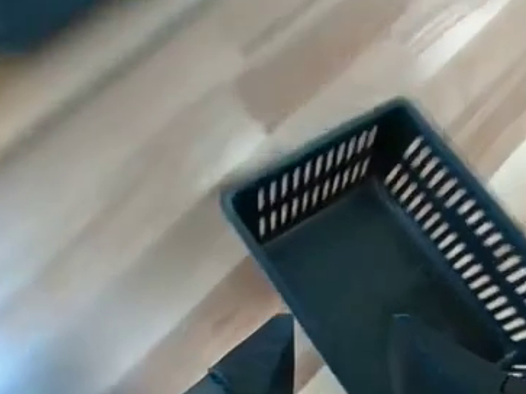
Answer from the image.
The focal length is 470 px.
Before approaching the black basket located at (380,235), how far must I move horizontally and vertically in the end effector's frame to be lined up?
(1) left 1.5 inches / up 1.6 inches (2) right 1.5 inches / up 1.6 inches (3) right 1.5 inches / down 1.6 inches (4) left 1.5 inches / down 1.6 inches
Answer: 3
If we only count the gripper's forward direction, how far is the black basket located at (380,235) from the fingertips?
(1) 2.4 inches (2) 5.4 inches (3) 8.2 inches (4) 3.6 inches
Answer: 3
